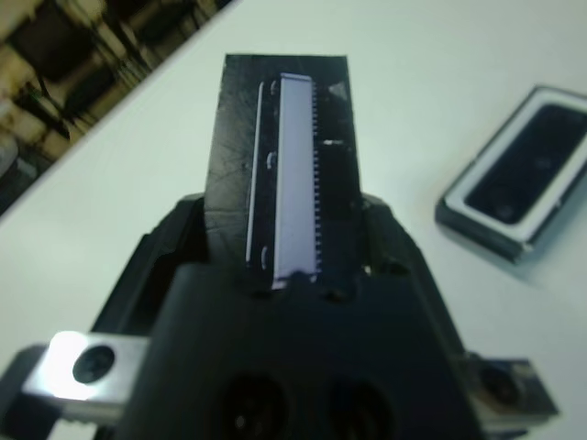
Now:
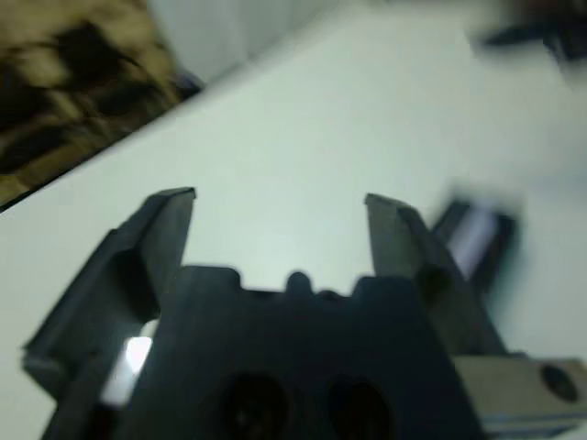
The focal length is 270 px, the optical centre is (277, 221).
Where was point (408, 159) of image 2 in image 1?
[483, 33]
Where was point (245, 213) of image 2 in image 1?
hidden
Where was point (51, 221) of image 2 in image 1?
[105, 163]
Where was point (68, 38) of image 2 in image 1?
out of view
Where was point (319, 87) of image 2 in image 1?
out of view
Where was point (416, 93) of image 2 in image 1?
out of view
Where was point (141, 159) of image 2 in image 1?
[172, 88]
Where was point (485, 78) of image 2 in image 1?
out of view
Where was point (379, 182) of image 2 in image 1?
[440, 71]
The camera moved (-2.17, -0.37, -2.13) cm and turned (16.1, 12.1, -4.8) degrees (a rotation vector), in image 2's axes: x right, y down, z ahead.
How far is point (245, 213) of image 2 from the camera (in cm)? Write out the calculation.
In image 1: hidden, so can't triangulate
Estimated depth ≈ 32.1 cm
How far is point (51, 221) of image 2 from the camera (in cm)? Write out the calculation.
In image 1: (105, 163)
Lens distortion: small
With the camera's turn undone = (105, 163) rotated by (-16.1, -12.1, 4.8) degrees = (22, 218)
Disparity in x = 22 − 51 = -29 px
Pixels from centre = 22 − 277 = -255 px
Depth = (focal length × move right − pixels from centre × move ahead) ÷ disparity = (270 × (-2.17) − (-255) × (-2.13)) ÷ (-29) = (-585.9 − 543.15) ÷ (-29) = -1129.05 ÷ (-29) = 38.9 cm
